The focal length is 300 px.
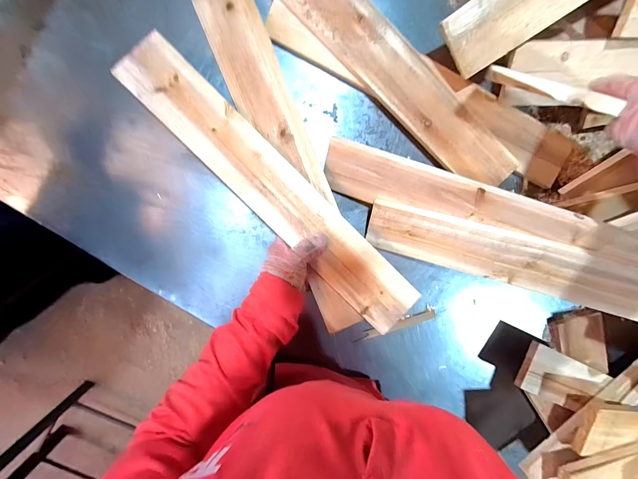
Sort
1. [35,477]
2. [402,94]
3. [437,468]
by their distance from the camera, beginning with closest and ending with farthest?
1. [437,468]
2. [402,94]
3. [35,477]

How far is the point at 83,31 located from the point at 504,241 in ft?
2.054

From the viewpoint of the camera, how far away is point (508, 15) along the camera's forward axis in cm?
36.3

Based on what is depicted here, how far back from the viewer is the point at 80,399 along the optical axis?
1156 mm

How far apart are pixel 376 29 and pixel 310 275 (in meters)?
0.351

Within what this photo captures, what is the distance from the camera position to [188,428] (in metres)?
0.303

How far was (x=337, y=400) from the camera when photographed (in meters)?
0.226

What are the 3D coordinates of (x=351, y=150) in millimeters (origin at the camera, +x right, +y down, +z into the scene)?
(43, -120, 399)

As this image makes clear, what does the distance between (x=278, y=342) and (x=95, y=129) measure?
402 millimetres

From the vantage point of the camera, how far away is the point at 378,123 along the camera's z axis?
1.502 ft

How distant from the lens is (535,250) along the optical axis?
38.1 centimetres

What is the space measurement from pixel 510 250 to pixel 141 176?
1.752 feet

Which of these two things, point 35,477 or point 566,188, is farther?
point 35,477

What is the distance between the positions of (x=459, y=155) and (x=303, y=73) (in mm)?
261

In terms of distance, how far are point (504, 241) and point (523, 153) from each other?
0.171 meters

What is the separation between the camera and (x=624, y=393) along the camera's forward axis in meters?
0.490

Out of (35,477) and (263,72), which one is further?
(35,477)

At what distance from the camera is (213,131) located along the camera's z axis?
0.383 meters

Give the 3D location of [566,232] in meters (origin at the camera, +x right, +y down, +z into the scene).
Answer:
(0.309, -0.009, 0.369)

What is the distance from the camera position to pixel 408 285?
41.0 centimetres

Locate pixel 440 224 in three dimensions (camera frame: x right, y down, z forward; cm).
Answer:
(16.8, -2.2, 40.9)

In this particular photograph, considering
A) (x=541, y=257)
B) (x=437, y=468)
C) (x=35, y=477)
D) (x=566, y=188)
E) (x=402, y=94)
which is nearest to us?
(x=437, y=468)

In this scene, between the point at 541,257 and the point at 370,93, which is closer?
the point at 541,257
